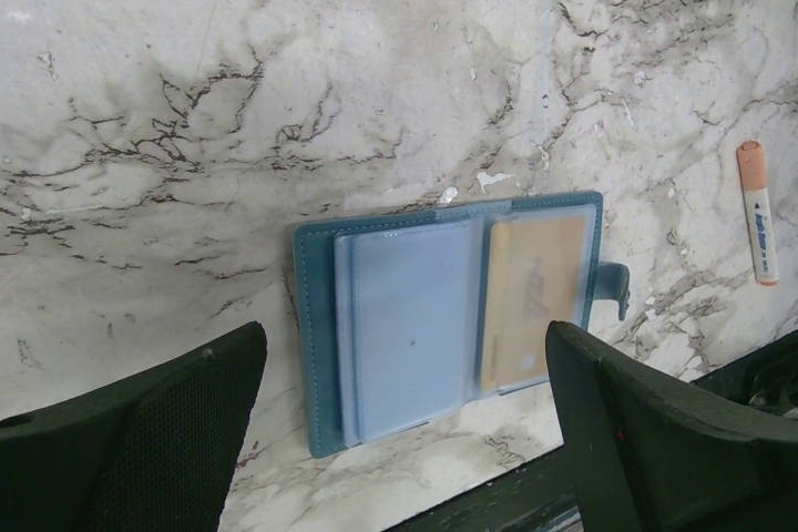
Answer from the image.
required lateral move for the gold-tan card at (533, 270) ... right
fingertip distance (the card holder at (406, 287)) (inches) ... 1.8
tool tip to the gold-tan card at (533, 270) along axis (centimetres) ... 6.6
